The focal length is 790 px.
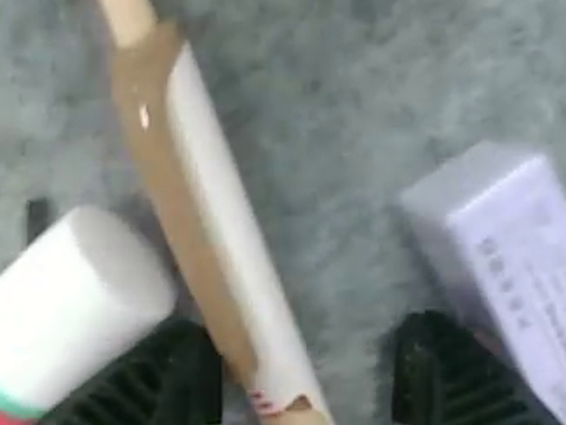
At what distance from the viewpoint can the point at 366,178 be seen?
0.137m

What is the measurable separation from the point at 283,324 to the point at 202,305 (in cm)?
1.4

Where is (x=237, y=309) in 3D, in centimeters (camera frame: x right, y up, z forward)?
(-0.7, -1.6, 12.6)

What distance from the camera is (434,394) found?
0.111 m

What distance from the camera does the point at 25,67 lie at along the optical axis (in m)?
0.132

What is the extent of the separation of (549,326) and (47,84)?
90 millimetres

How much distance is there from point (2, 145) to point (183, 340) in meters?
0.046

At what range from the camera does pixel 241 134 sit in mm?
135

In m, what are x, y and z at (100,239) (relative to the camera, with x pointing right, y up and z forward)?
(-0.028, -0.004, 0.122)

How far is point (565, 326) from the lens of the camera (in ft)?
0.405

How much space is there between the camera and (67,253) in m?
0.116

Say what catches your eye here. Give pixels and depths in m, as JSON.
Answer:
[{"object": "pen", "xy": [229, 263], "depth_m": 0.124}, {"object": "eraser", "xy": [549, 323], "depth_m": 0.123}]

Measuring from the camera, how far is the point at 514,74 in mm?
132

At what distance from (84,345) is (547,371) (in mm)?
73

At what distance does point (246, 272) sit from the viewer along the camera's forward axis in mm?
125
